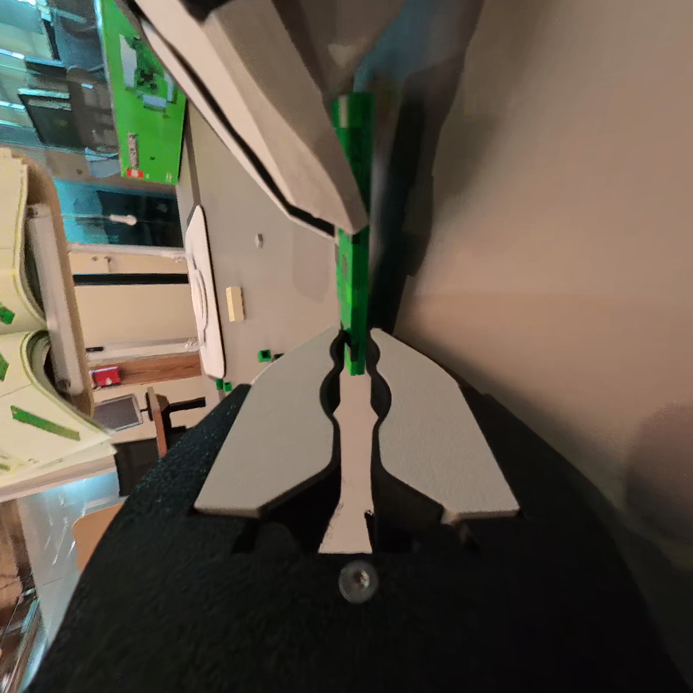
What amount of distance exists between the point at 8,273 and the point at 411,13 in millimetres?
433

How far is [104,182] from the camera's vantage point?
128.67 inches

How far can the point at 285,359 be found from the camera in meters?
0.107

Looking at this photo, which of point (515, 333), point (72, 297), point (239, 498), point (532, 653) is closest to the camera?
point (532, 653)

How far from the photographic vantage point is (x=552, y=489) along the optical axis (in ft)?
0.214

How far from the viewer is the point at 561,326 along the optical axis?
0.082m

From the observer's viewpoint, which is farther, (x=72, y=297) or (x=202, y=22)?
(x=72, y=297)

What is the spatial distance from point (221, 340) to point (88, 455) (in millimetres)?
213

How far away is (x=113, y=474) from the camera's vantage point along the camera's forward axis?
10.951 feet

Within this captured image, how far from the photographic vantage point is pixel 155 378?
228.3 centimetres

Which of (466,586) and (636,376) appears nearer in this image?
(466,586)

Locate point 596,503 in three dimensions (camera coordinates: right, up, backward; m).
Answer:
(0.064, -0.040, -0.079)

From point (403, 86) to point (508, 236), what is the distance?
0.237 feet

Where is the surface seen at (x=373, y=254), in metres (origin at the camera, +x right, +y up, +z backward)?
(0.012, 0.040, -0.145)

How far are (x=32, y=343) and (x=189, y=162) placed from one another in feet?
0.953

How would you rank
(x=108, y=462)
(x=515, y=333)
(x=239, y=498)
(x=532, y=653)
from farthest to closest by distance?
(x=108, y=462) > (x=515, y=333) > (x=239, y=498) > (x=532, y=653)

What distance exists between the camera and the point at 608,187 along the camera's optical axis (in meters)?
0.071

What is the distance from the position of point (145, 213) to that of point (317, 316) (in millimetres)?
4183

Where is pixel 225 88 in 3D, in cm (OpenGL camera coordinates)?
(-2.9, 6.2, -8.0)

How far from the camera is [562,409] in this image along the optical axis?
0.276 feet

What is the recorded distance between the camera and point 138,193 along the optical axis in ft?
11.230

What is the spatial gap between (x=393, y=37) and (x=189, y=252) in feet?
1.546

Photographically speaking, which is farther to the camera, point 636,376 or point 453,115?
point 453,115
